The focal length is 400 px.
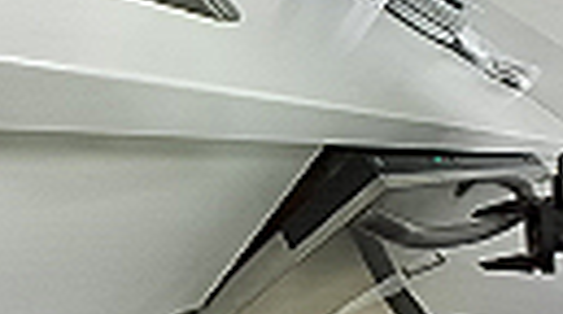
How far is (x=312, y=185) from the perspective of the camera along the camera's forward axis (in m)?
0.45

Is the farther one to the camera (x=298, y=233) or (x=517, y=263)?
(x=517, y=263)

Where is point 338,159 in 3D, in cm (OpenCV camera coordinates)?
(5.9, 0.2, 42.5)

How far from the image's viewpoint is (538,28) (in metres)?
1.24

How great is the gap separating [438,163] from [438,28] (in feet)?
2.11

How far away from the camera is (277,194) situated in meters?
0.43

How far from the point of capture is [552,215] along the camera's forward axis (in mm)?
590

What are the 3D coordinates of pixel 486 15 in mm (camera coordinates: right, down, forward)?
(657, -458, 1317)

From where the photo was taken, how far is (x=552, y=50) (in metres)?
1.22

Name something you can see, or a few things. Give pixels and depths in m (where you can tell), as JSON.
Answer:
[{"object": "dishwasher", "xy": [373, 207], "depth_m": 0.451}, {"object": "bar handle", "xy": [442, 233]}]

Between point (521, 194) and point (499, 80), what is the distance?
2.164 feet

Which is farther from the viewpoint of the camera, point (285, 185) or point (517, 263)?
point (517, 263)

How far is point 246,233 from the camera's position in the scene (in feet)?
1.51

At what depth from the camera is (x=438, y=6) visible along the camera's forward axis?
0.99 meters

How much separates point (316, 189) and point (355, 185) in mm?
46

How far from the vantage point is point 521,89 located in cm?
118.4

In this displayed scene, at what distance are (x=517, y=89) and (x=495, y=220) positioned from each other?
2.522ft
